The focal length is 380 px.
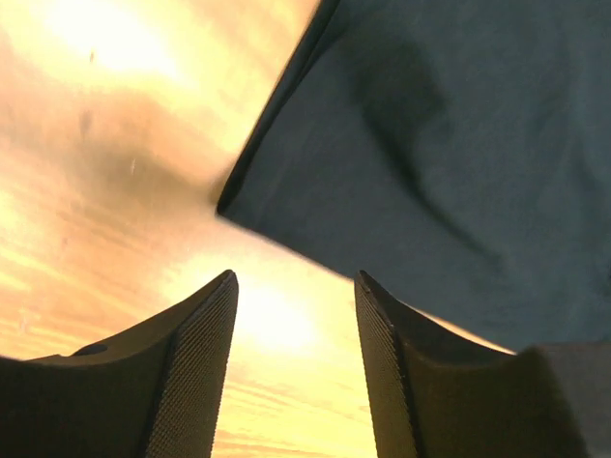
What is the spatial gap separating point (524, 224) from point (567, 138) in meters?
0.075

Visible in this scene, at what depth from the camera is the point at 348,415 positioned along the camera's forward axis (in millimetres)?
288

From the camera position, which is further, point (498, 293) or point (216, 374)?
point (498, 293)

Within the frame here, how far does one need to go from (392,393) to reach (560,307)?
36.7 centimetres

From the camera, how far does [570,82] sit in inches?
11.08

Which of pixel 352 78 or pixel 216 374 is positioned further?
pixel 352 78

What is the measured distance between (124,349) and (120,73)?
0.448 ft

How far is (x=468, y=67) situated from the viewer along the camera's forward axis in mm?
239

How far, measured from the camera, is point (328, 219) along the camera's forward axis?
22.8 cm

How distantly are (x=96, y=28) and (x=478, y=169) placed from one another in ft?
0.787

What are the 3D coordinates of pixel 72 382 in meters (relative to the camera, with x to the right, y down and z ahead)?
(-0.031, 0.020, 0.049)

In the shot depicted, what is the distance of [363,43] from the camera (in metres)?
0.205

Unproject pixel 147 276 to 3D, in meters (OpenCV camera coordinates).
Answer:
(-0.082, 0.025, 0.196)

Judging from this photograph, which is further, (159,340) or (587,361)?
(159,340)

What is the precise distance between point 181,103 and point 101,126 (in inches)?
1.42

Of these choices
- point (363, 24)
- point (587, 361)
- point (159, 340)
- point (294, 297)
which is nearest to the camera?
point (587, 361)

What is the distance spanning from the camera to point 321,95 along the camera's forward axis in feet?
0.671

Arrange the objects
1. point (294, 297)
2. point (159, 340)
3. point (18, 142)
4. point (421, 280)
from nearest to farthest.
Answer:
point (159, 340) < point (18, 142) < point (294, 297) < point (421, 280)

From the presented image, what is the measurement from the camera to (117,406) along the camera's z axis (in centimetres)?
6.1

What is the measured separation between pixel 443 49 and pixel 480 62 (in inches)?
1.32

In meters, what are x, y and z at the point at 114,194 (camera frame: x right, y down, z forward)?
(-0.090, -0.016, 0.179)

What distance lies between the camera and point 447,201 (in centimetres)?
26.3

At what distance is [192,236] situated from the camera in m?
0.199
